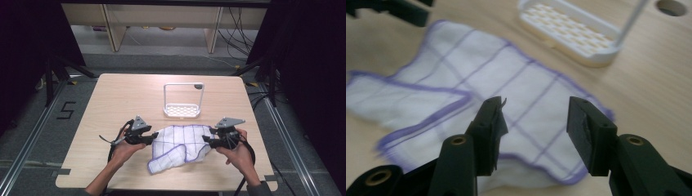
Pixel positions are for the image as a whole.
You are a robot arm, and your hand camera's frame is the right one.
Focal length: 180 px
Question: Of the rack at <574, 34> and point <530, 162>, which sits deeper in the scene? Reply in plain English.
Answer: The rack at <574, 34> is deeper.

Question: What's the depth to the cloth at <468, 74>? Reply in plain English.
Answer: Its depth is about 9.4 inches.

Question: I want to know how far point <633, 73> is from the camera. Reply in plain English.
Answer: Around 9.1 inches.

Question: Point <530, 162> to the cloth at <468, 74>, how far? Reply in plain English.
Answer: approx 5.5 inches

